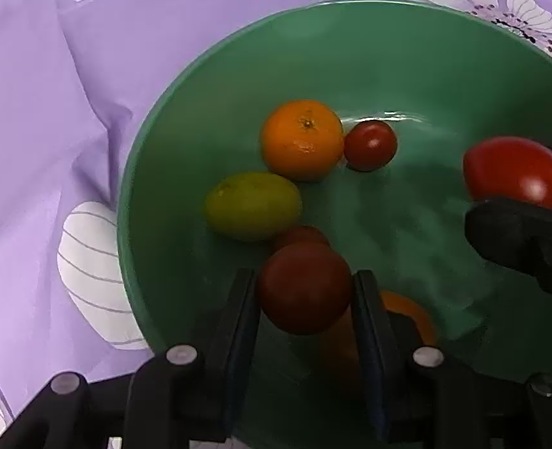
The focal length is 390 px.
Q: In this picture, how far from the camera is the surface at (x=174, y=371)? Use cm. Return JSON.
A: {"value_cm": 7.5}
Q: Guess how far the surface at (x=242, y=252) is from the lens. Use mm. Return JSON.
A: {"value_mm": 179}
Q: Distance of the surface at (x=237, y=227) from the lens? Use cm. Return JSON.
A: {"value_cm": 17.0}
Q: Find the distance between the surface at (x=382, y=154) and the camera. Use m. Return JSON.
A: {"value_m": 0.192}
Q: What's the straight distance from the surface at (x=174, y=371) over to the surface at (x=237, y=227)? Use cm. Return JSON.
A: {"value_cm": 10.0}
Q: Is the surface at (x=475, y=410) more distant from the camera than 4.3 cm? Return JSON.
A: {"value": true}
